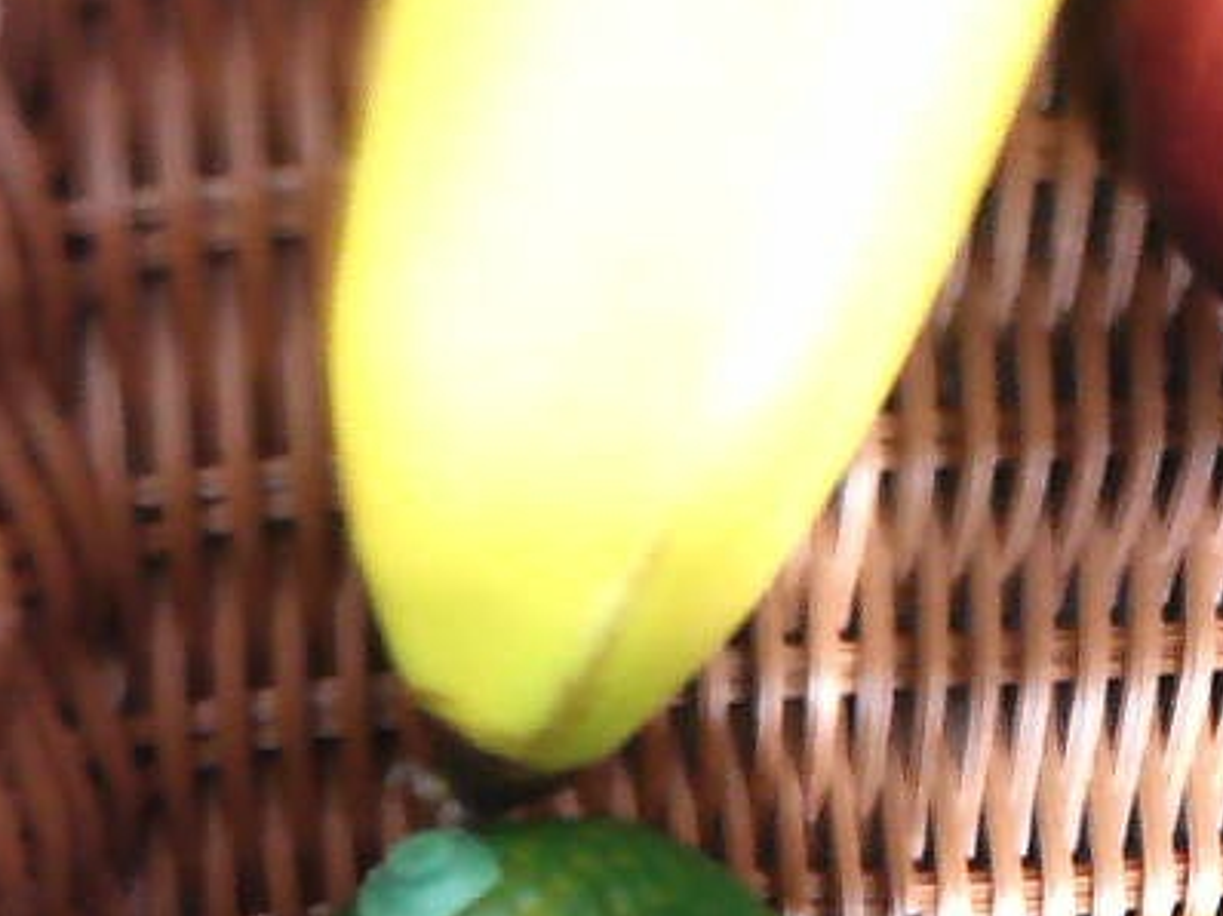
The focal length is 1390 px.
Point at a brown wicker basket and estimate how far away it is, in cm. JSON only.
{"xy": [1147, 674], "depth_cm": 13.2}
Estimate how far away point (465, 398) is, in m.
0.082
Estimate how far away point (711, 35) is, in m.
0.074
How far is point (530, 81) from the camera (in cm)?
7.6
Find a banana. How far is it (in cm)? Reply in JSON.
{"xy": [683, 133], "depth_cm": 7.6}
